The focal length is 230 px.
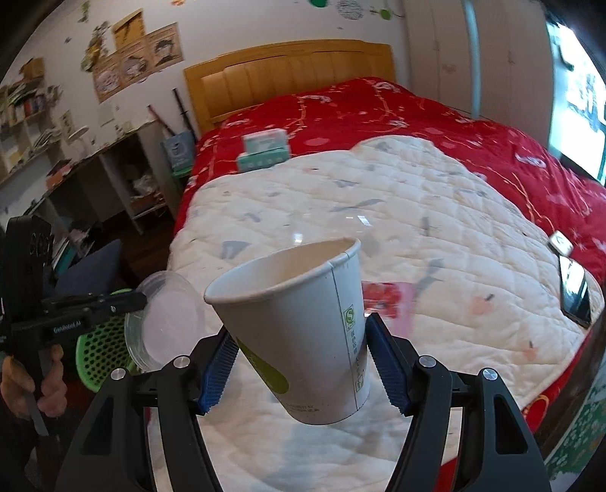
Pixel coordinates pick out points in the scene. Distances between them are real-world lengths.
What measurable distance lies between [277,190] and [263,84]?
1494 millimetres

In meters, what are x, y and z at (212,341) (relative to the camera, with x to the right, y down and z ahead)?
(-0.038, 0.035, 0.089)

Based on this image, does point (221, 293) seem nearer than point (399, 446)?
Yes

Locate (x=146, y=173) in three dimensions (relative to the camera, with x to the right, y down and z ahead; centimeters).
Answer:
(-119.0, -64.2, 139.8)

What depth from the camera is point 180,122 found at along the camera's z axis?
4.887ft

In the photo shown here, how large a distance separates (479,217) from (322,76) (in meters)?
1.77

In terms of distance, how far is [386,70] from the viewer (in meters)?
1.48

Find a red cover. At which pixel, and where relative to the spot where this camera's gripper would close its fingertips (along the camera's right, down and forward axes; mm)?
(378, 112), offset (453, -897, 1011)

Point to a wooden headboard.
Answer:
[288, 71]

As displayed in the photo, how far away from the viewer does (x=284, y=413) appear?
0.561ft

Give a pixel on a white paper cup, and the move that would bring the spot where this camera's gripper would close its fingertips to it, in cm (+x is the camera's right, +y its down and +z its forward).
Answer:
(303, 332), offset (-0.1, -1.1, -5.2)

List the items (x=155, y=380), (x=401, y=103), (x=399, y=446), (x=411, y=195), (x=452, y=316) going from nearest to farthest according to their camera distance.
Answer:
(x=155, y=380)
(x=399, y=446)
(x=452, y=316)
(x=411, y=195)
(x=401, y=103)

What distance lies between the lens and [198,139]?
1.58m

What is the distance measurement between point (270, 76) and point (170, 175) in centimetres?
110.1

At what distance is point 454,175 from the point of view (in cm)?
48.7

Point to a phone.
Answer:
(575, 291)

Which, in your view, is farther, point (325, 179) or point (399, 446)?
point (325, 179)

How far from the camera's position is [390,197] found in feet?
1.37

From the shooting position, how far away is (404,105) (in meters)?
1.17

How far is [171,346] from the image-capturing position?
0.562ft

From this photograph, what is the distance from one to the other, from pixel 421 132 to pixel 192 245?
38.26 inches
